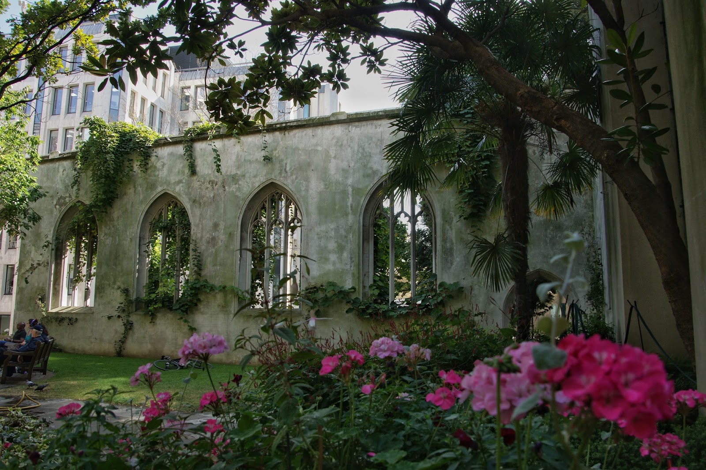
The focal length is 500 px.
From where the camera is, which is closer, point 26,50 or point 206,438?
point 206,438

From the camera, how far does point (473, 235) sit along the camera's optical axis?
9758 mm

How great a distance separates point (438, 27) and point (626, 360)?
467 centimetres

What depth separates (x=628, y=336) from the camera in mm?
5332

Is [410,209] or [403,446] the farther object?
[410,209]

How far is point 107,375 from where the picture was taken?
9211mm

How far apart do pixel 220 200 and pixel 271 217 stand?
1.35m

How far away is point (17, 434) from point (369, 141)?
8786 millimetres

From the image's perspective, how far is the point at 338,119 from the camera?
446 inches

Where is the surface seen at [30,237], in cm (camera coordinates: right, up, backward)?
(-931, -6, -1445)

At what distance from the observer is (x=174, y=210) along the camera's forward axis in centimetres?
1282

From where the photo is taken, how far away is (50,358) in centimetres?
1160

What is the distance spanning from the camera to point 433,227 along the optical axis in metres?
10.7

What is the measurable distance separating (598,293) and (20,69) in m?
29.7

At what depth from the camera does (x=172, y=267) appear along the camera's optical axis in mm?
12484

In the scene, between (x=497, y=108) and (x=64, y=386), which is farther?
(x=64, y=386)

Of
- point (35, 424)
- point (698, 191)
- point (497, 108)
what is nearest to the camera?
point (698, 191)

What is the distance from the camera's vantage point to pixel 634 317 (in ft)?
17.2

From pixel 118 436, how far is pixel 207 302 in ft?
33.6

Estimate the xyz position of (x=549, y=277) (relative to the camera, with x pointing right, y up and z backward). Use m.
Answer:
(3.77, -0.82, -9.60)

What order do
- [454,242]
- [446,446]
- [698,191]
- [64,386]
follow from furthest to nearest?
[454,242] → [64,386] → [698,191] → [446,446]

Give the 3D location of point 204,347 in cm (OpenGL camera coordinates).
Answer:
(-53, -40, -178)

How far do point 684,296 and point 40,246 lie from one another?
15543mm
